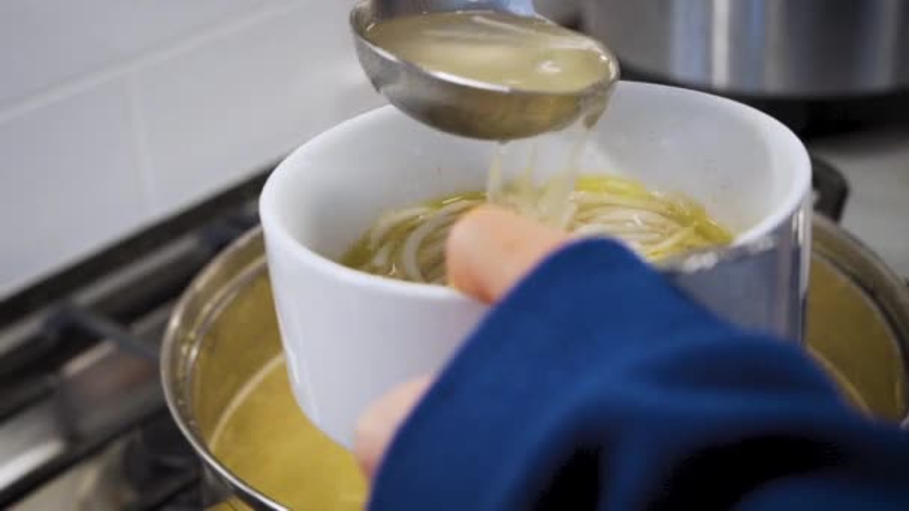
(1) Roughly how long would you say the white ceramic bowl at x=435, y=163 is in inches? Answer in a sentence.
Solution: The object referred to as the white ceramic bowl at x=435, y=163 is roughly 5.8 in long.
(2) Work out whether the bowl rim or the white ceramic bowl at x=435, y=163 is the more distant one. Answer in a sentence.
Solution: Seen from the camera, of the bowl rim and the white ceramic bowl at x=435, y=163 the further one is the white ceramic bowl.
(3) Looking at this picture, how long is the bowl rim in inches? Answer in a sentence.
Solution: In real life, the bowl rim is about 5.7 in long.
